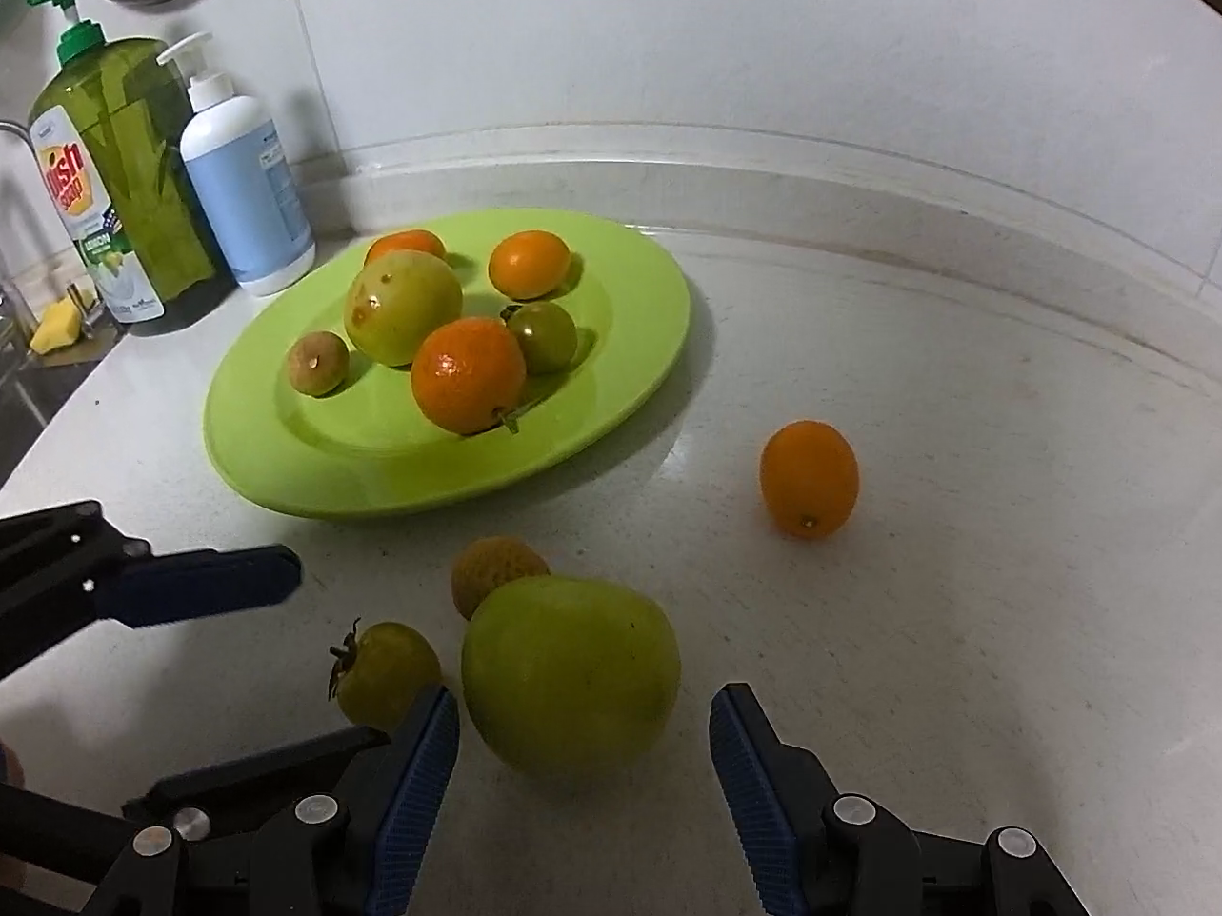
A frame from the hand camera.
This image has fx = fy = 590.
Vertical direction in the photo, the lime-green plate at (x=633, y=379) to the large green apple: down.
toward the lime-green plate at (x=633, y=379), the camera-relative depth direction for the large green apple: farther
